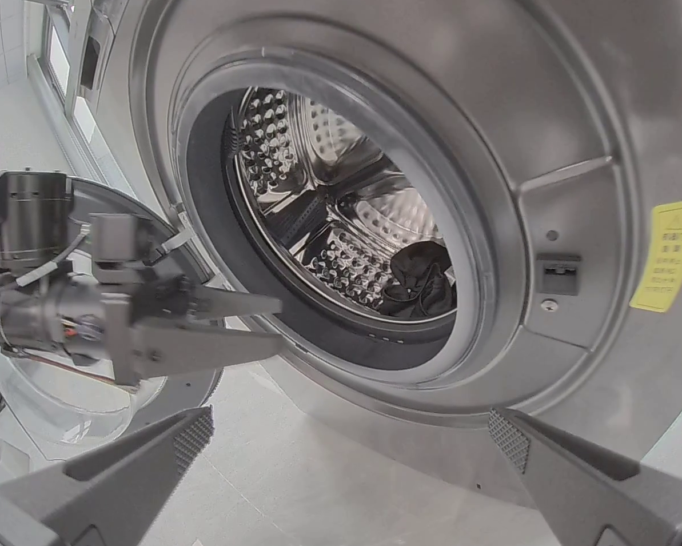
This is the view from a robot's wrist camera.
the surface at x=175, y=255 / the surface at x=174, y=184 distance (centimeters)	8.9
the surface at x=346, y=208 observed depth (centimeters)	58.8
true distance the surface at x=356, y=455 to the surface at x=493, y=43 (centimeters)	64.0
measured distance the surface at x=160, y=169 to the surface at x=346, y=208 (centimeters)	36.0
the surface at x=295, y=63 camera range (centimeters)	12.6
